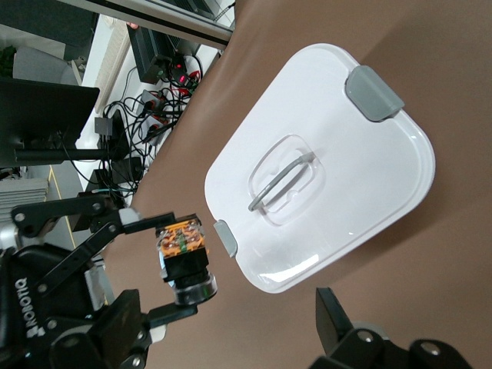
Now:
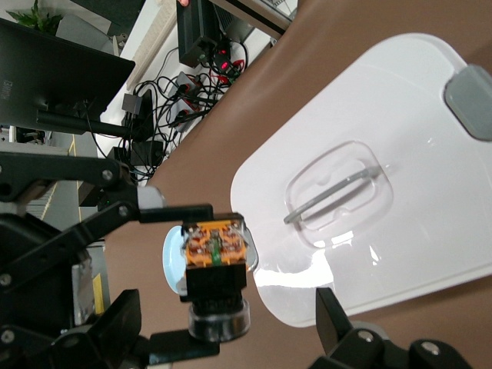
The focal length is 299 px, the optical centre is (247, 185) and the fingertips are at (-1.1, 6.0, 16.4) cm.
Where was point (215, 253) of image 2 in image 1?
[181, 244]
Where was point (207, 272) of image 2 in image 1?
[178, 258]
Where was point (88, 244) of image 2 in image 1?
[93, 255]
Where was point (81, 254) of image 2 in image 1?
[89, 263]
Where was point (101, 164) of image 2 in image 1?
[91, 200]
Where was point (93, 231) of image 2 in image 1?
[94, 246]
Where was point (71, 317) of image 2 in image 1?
[91, 305]
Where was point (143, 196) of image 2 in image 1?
[124, 215]
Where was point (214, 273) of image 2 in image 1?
[184, 258]
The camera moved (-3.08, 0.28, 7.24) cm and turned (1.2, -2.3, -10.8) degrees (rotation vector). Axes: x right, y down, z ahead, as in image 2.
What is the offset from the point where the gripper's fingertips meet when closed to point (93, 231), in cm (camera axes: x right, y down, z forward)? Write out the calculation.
Same point in image 1: (94, 246)
Lens distortion: small, but the parallax is too slight for a reliable depth
Depth ≈ 16.8 cm
Right of the camera = (x - centre x) * depth / focal length = (93 - 247) * 16.8 / 299 = -8.7 cm
Down from the camera = (y - centre y) * depth / focal length = (231 - 185) * 16.8 / 299 = 2.6 cm
From the fingertips = (right, down, depth) - fingertips = (-8.7, 2.6, 16.8) - (-1.1, 6.0, 16.4) = (-7.6, -3.4, 0.4) cm
Between the fingers? no
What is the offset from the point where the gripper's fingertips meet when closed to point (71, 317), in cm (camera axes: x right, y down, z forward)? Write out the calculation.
Same point in image 1: (91, 305)
Lens distortion: small
With the camera's turn undone = (91, 305) rotated by (-1.2, 2.3, 10.8) degrees = (85, 280)
Disparity in y = 280 - 317 = -37 px
Pixels from centre = 280 - 185 = 95 px
Depth = (focal length * move down - pixels from centre * move ahead) / disparity = (299 * 0.28 - 95 * 7.24) / (-37) = (83.72 - 687.8) / (-37) = -604.08 / (-37) = 16.3 cm
Right of the camera = (x - centre x) * depth / focal length = (71 - 247) * 16.3 / 299 = -9.6 cm
Down from the camera = (y - centre y) * depth / focal length = (317 - 185) * 16.3 / 299 = 7.2 cm
From the fingertips = (right, down, depth) - fingertips = (-9.6, 7.2, 16.3) - (-1.1, 6.0, 16.4) = (-8.5, 1.2, -0.1) cm
Between the fingers? no
